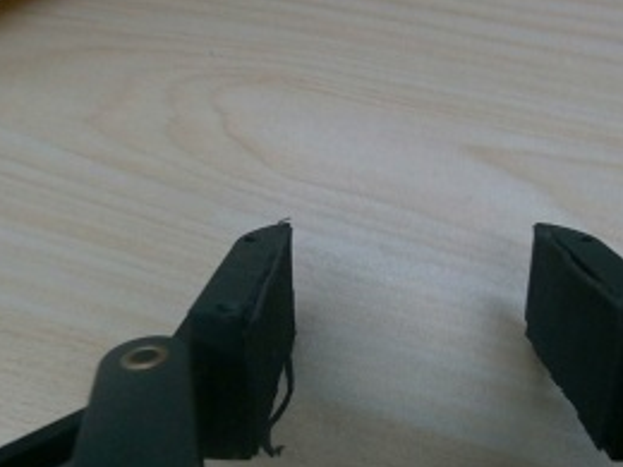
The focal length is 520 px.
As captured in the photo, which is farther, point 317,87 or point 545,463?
point 317,87

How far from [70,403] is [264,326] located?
0.184 feet

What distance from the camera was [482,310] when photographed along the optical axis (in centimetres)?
10.9

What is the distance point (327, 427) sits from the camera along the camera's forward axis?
0.331 ft

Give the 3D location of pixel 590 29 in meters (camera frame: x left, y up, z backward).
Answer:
(-0.084, 0.062, -0.148)

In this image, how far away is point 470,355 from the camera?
10.5 cm

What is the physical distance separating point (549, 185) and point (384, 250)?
0.045m

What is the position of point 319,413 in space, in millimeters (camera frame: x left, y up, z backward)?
(-2, -35, -102)

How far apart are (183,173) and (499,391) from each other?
8.9 cm

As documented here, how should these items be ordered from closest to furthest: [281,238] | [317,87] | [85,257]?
[281,238] < [85,257] < [317,87]

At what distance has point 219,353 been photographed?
2.72 inches

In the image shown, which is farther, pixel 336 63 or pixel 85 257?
pixel 336 63

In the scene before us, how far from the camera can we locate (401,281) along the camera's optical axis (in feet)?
0.375

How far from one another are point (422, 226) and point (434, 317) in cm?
2.2

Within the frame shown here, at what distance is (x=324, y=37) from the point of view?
15.4 cm

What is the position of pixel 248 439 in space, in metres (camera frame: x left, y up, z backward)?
(0.008, -0.028, -0.071)

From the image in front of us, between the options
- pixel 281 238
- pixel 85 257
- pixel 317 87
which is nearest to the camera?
pixel 281 238

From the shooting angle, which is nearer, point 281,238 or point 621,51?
point 281,238

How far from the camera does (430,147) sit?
131 millimetres

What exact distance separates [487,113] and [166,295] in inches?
3.65

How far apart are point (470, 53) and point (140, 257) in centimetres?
10.5

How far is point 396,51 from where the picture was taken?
0.149 metres

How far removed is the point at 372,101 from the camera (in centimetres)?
14.0
